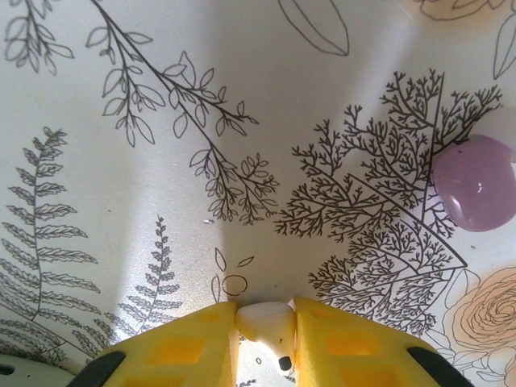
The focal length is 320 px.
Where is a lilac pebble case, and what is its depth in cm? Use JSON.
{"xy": [476, 193], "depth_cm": 6.6}
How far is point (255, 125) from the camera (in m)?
0.068
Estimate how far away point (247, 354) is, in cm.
10.0
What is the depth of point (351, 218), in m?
0.081
